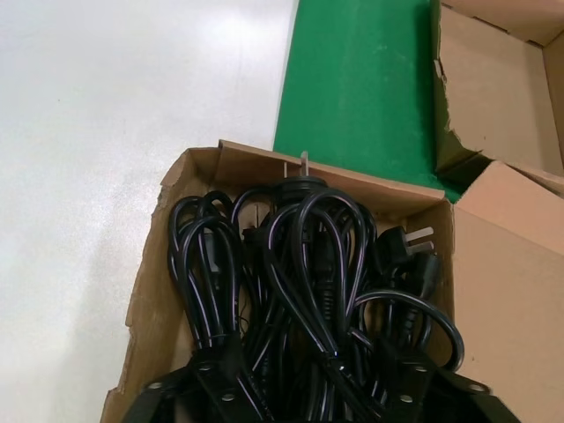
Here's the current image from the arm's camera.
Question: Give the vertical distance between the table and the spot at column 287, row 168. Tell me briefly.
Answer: It's 4.7 cm up.

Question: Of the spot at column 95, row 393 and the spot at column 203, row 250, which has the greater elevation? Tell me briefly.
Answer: The spot at column 203, row 250 is higher.

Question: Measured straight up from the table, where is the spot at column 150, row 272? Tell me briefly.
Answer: Its height is 3.5 cm.

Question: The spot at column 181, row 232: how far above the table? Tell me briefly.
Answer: Its height is 3.1 cm.

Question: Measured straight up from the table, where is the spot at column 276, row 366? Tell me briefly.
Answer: It's 2.4 cm up.

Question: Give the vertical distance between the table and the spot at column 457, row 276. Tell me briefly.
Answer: It's 5.2 cm up.

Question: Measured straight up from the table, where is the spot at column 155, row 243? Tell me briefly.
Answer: It's 3.5 cm up.

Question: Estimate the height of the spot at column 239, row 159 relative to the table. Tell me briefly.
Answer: It's 4.5 cm up.

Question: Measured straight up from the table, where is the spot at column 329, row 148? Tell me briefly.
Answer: Its height is 0.0 cm.

